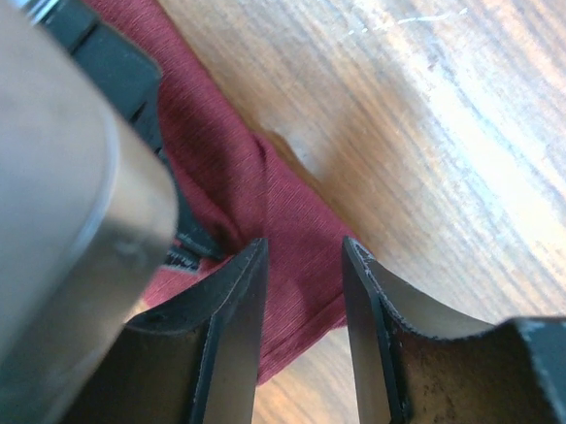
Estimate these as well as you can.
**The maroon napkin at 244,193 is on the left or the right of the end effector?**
left

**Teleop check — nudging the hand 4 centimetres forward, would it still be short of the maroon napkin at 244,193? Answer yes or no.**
no

